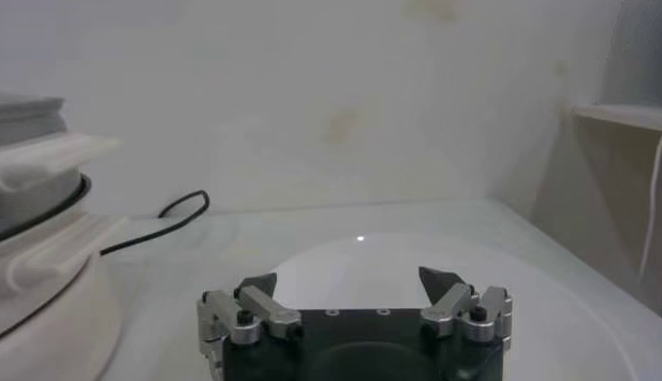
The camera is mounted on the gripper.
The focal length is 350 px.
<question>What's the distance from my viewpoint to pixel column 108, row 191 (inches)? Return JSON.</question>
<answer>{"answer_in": 23.4}</answer>
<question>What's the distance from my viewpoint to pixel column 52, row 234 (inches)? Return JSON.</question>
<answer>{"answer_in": 9.2}</answer>
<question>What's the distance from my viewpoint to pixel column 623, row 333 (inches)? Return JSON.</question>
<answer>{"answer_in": 12.3}</answer>
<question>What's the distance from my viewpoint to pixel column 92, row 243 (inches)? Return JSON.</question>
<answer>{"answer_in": 9.5}</answer>
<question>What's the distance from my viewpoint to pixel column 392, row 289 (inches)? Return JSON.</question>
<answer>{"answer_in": 15.0}</answer>
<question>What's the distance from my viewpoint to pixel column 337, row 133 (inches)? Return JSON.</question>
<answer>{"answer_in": 23.2}</answer>
